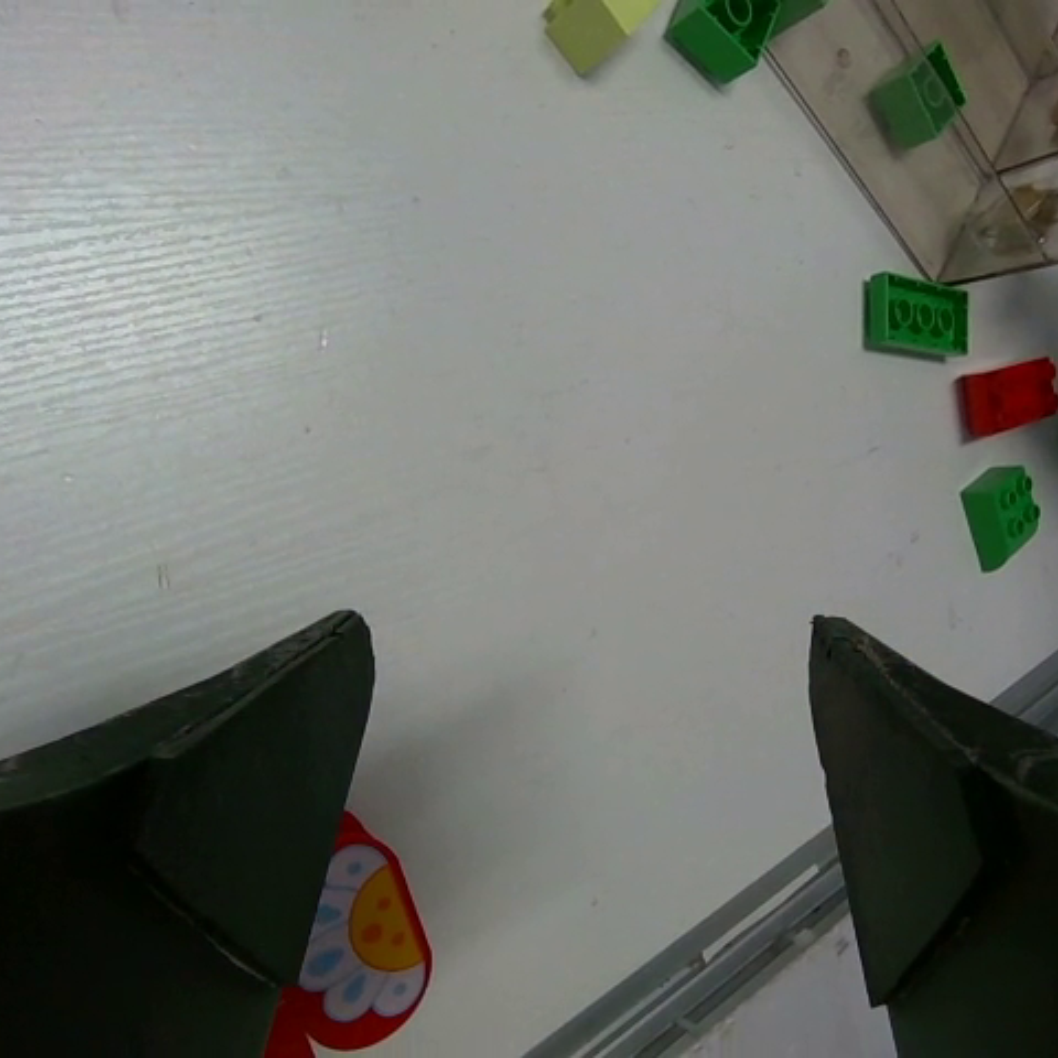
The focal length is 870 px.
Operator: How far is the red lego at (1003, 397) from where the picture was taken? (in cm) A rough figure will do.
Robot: 43 centimetres
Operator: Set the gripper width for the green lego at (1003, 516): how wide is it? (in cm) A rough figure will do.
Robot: 4 centimetres
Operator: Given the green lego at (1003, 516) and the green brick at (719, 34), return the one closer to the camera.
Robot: The green brick
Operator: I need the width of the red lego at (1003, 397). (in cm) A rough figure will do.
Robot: 3 centimetres
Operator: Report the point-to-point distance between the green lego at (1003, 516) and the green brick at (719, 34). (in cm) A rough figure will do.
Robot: 27 centimetres
